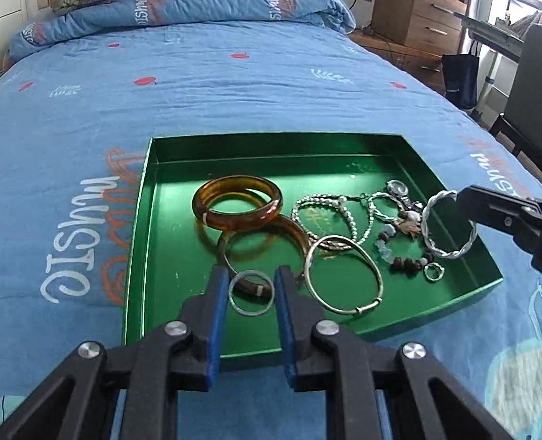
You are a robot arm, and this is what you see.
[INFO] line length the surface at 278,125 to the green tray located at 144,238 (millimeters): 243
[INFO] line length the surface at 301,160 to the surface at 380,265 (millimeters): 148
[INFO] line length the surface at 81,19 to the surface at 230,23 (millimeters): 623
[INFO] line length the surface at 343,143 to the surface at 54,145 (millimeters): 384
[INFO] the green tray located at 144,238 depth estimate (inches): 8.4
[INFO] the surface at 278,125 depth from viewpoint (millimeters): 375
